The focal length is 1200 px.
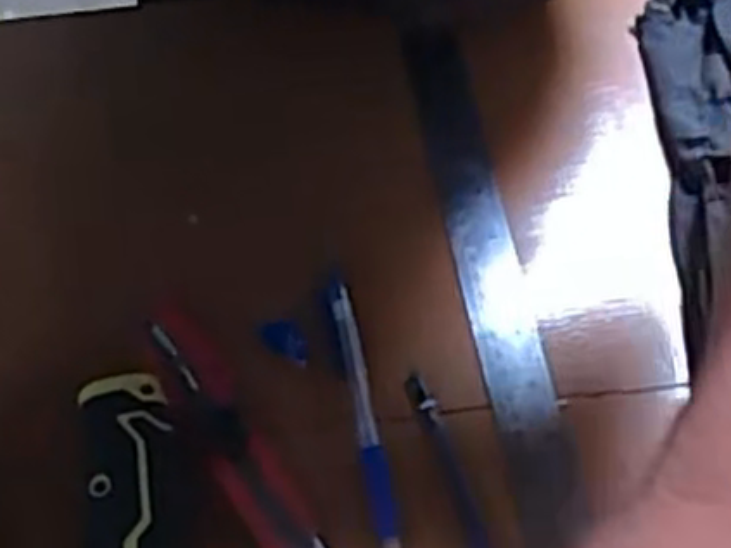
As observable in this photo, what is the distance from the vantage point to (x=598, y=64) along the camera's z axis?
637 mm

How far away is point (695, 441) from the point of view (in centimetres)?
34.0

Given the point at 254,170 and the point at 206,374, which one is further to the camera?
the point at 254,170

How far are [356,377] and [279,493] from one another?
2.52 inches

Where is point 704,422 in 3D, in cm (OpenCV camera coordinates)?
(9.3, 4.1, 33.9)

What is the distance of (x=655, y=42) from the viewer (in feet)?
2.022

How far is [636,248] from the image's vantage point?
82.4cm

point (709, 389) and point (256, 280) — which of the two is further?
point (256, 280)

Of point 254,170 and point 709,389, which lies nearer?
point 709,389

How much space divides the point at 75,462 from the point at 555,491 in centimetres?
20.9

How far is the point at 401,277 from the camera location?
1.853 ft

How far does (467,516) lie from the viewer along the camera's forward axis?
20.22 inches

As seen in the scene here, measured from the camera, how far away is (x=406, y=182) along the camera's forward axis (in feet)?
1.936

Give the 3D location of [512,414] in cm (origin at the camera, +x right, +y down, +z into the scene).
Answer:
(6.5, 6.2, 54.0)

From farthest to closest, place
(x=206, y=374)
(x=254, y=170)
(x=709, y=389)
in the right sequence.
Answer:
(x=254, y=170)
(x=206, y=374)
(x=709, y=389)

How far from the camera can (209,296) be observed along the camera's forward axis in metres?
0.553

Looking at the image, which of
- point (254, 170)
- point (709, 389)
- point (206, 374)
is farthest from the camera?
point (254, 170)

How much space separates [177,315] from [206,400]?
0.146 ft

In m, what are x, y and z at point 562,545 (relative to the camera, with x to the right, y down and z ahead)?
(0.082, 0.114, 0.510)

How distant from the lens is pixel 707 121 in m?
0.582

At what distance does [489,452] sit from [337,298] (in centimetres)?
9.7

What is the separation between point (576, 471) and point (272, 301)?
0.509 feet

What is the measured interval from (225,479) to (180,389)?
0.047m
